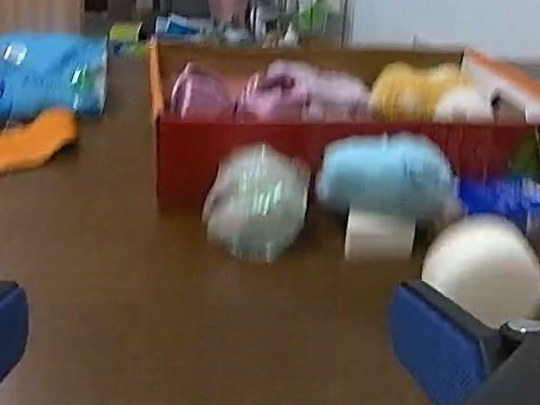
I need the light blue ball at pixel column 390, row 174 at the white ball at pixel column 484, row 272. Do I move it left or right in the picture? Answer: right
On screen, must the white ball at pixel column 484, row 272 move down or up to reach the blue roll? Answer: up
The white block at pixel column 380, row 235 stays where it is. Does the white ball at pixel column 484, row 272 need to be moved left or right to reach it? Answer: left
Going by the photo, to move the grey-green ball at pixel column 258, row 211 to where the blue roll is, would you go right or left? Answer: right
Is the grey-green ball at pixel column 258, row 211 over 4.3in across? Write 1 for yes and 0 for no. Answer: 0
